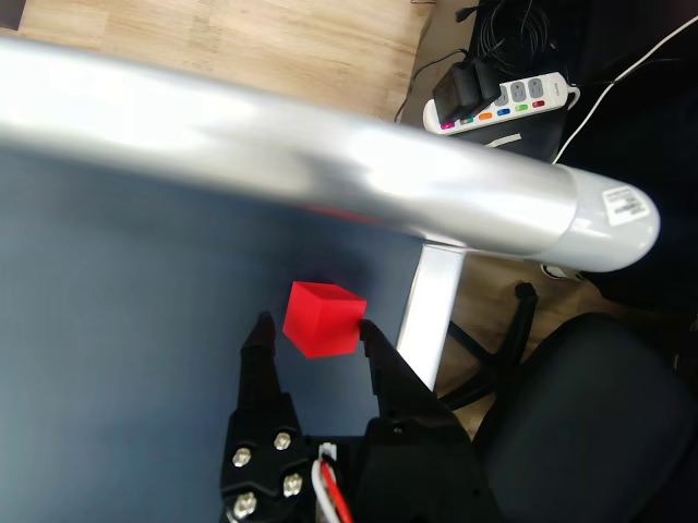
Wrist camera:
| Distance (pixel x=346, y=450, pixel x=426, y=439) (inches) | 0.9 |
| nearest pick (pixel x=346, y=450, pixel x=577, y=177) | pixel x=577, y=177 |
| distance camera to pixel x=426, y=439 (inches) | 3.1 |
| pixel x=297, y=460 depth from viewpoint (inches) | 2.9 |
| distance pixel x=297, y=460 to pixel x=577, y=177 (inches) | 3.6 |
